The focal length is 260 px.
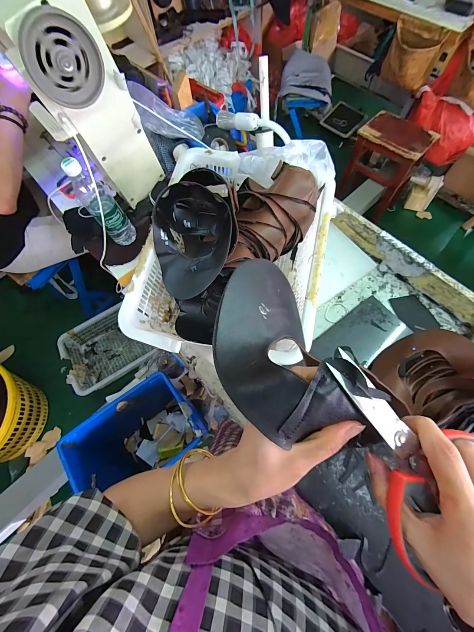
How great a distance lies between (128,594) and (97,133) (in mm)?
720

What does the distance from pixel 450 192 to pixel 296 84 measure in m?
1.26

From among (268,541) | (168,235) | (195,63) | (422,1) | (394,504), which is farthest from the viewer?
(195,63)

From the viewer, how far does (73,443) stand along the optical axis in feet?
2.71

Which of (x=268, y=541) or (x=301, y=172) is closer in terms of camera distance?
(x=268, y=541)

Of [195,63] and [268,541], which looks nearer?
[268,541]

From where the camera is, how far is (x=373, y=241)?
0.66 meters

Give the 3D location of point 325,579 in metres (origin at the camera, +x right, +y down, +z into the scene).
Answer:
(0.080, 0.238, 0.238)

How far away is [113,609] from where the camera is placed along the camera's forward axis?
0.517 feet

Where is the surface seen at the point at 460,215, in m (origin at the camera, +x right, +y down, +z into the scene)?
(1.407, -0.635, 1.652)

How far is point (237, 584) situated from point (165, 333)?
0.44 meters

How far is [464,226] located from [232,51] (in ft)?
6.58

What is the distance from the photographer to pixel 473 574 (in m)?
0.16

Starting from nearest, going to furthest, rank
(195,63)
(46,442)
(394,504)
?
(394,504) < (46,442) < (195,63)

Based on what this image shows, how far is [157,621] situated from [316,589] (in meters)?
0.15

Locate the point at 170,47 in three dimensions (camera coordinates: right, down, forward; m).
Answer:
(-0.411, -1.663, 1.631)

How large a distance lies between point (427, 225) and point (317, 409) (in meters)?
2.07

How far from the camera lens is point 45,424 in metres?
1.23

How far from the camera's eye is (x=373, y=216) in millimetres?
1637

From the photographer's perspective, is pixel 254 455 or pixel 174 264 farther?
pixel 174 264

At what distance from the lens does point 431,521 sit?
177 millimetres

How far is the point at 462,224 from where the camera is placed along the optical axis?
5.436 ft

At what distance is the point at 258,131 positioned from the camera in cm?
70.8
